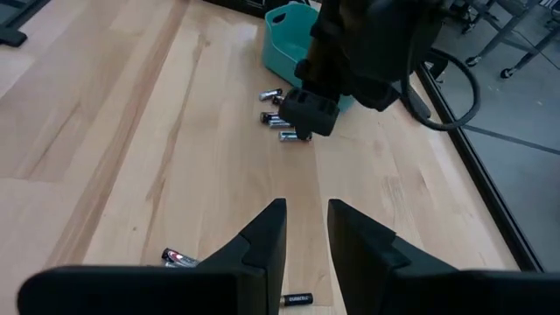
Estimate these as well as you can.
> Distance from camera: which is greater, the point at [65, 127] or the point at [373, 123]? Use a full sentence.
Ranking the point at [65, 127] and the point at [373, 123] by depth, the farther comes out as the point at [373, 123].
> I want to know how far the point at [143, 236] is from the camera. I need it in inches. Use a full sentence.
The z-distance from the camera to the point at [143, 236] is 10.6 inches.
> How much further from the lens than the point at [396, 176] is the point at [427, 103]? I need it in inches. Use a full sentence.
The distance from the camera to the point at [427, 103] exceeds that to the point at [396, 176] by 6.7 inches.
> Of the point at [309, 207] and the point at [503, 229], which has the smaller depth? Use a full sentence.
Between the point at [309, 207] and the point at [503, 229], the one closer to the camera is the point at [309, 207].
> What's the 3D distance the point at [65, 127] to the point at [396, 176]? I need it in inches. Use a full sentence.
The segment joining the point at [65, 127] and the point at [396, 176] has a length of 17.3 inches.
> I need the actual distance from the point at [373, 123] to the point at [143, 236], not the on-screen one. I need it in inches. Use a full sentence.
The point at [373, 123] and the point at [143, 236] are 15.6 inches apart.
> Distance of the point at [309, 207] relative to the point at [427, 103]? I need it in inches. Use a full sentence.
Between the point at [427, 103] and the point at [309, 207], the distance is 16.5 inches.
